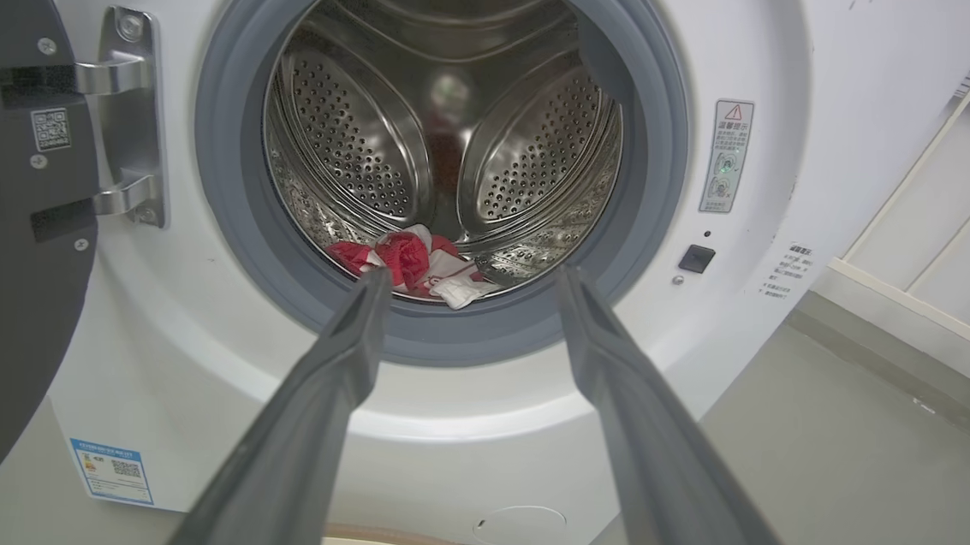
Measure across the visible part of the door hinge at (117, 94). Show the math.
Physical size ≈ 12.5 cm
Edge pixels: (114, 6), (123, 213)
Size in the image = √((123 - 114)² + (213 - 6)²) = 207 px
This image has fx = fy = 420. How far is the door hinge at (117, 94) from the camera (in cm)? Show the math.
Depth = focal length · physical size / size in the image = 420 · 12.5 / 207 = 25.4 cm
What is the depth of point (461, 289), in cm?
45.2
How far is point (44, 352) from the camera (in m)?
0.25
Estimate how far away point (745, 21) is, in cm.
25.3
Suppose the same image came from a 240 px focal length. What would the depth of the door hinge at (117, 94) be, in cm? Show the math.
Depth = focal length · physical size / size in the image = 240 · 12.5 / 207 = 14.5 cm
